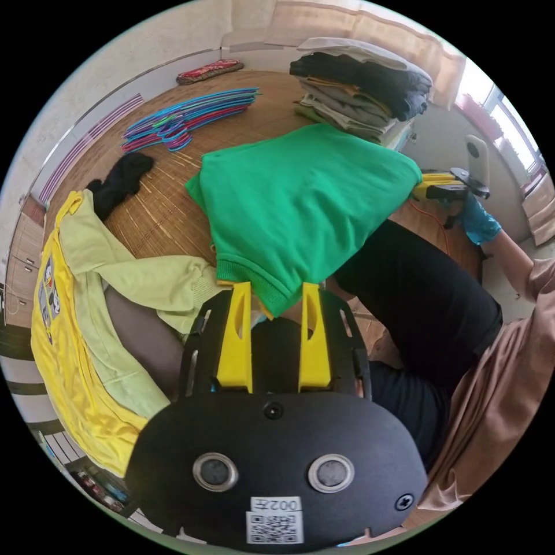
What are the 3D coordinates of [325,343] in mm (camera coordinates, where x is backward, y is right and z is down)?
(-76, 22, 30)

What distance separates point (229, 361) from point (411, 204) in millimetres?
1730

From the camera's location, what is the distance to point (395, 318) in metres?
0.267

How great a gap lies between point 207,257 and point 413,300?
35.3 cm

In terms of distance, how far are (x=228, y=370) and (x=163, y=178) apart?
461 millimetres

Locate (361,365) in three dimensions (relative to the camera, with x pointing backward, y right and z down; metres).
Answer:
(-0.065, 0.038, 0.038)

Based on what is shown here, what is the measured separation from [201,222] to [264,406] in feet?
0.964

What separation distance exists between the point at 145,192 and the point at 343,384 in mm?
500

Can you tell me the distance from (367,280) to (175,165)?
1.792ft

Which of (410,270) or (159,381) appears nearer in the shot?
(159,381)

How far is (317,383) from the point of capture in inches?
2.37

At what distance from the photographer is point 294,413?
0.147ft

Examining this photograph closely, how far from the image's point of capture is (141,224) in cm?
25.9

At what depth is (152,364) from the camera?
0.177 metres

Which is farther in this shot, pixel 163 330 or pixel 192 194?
pixel 192 194

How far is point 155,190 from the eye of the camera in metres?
0.282

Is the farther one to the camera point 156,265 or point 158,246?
point 158,246

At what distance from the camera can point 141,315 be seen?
19.4 centimetres

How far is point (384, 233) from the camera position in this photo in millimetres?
276

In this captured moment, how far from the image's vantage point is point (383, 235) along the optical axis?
0.904ft

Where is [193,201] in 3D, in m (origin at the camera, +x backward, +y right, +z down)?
(-0.272, -0.173, -0.160)
